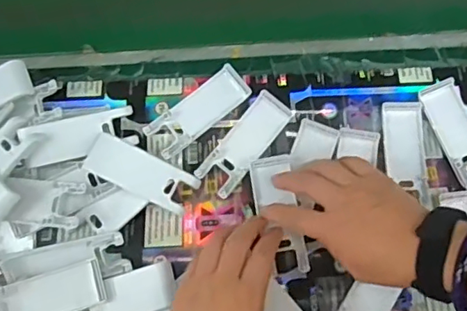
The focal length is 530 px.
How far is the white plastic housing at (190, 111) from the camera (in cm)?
52.7
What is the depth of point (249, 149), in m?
0.513
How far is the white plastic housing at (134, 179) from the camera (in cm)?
49.7
